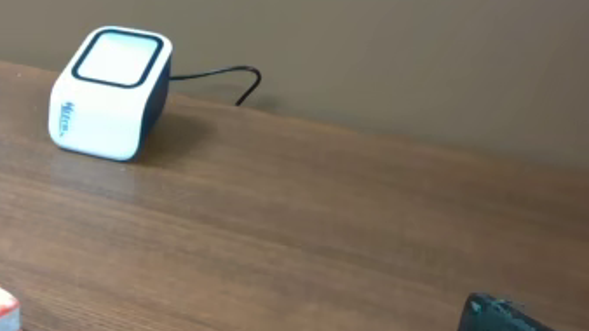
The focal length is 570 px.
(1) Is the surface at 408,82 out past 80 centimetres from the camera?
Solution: no
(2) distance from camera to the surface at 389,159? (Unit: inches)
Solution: about 23.3 inches
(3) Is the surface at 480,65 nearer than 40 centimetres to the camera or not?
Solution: no
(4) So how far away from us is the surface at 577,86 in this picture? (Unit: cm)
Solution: about 60.2 centimetres
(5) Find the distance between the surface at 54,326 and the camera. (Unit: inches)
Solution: about 12.8 inches
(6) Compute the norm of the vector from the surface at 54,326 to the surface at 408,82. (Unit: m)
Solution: about 0.434 metres
